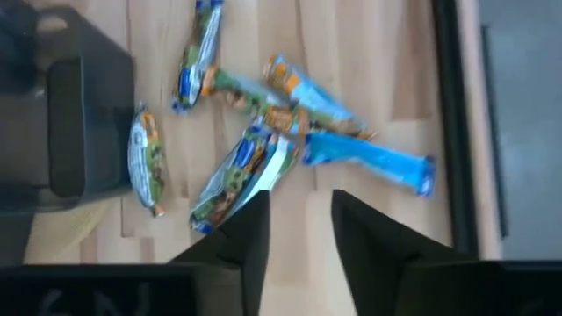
[request] From the camera's perspective, does the hand sit right or left of the small orange-ended bar located at (147, 160)?
[reply] right
[request] If the robot picked up the bright blue bar located at (373, 157), which horizontal direction would it need to carry it to reach the long blue bar located at (198, 53)?
[reply] left
[request] Which vertical direction in the frame gets the long blue bar located at (198, 53) over to the bright blue bar located at (373, 157)?
[reply] down
[request] Hey, if I nudge the gripper 100 mm forward, are the fingertips going to end up past the long blue bar located at (198, 53)?
[reply] no
[request] If the gripper moves 360 mm forward, will its fingertips undershoot the bright blue bar located at (373, 157)?
[reply] no
[request] After the gripper moves 140 mm in its pointing direction, are the fingertips beyond the point level with the small orange-ended bar located at (147, 160)?
[reply] no
[request] To reach the small orange-ended bar located at (147, 160), which vertical direction in the picture must the long blue bar located at (198, 53) travel?
[reply] down
